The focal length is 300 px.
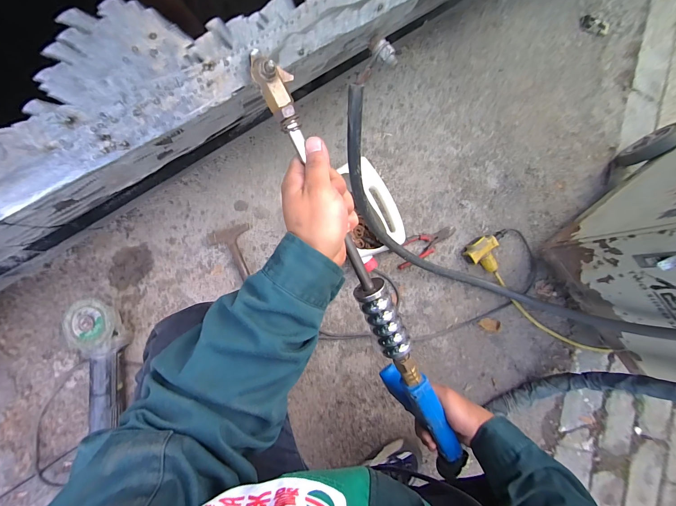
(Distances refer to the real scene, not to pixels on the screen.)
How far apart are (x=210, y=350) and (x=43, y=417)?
686mm

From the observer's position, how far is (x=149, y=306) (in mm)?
669

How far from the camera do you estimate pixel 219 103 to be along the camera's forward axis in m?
0.296

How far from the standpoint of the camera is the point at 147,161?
12.46 inches

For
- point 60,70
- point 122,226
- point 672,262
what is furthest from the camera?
point 122,226

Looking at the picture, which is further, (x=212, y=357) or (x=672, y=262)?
(x=672, y=262)

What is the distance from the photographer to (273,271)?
272 millimetres

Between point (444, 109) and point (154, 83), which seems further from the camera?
point (444, 109)

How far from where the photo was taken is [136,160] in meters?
0.299

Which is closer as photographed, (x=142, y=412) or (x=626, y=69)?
(x=142, y=412)

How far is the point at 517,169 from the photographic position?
823 millimetres

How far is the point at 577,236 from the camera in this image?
646mm

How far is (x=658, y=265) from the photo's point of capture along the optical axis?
0.498 metres

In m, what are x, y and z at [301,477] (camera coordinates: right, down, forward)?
(-0.030, 0.186, 0.246)

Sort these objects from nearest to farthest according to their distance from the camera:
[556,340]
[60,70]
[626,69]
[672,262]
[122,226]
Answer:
[60,70], [672,262], [122,226], [556,340], [626,69]

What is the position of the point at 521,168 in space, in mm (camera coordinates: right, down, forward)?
(508, -235, 825)

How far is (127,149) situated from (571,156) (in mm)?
1057

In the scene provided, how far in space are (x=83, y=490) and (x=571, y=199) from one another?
109.6 cm

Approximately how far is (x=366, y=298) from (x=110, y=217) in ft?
2.110

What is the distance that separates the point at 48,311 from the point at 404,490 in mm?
789

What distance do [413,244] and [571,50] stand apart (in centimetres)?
79.1

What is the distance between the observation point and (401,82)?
80.7 centimetres

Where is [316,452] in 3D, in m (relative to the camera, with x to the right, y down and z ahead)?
(-0.049, 0.460, 0.683)
